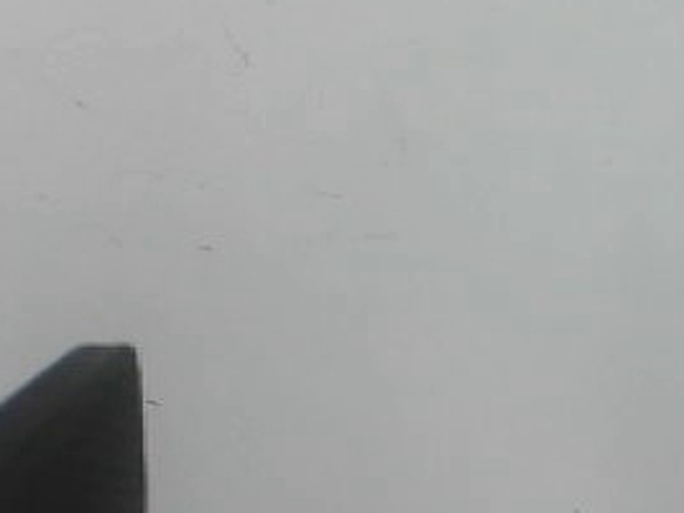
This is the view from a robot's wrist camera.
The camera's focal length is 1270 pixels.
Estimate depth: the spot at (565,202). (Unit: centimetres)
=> 42.6 cm
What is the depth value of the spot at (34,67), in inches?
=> 19.2 in
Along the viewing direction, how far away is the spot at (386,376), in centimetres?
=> 40.0 cm
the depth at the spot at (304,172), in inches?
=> 17.5 in
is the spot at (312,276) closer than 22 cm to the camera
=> No
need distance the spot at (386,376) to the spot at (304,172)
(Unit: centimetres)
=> 8.4 cm
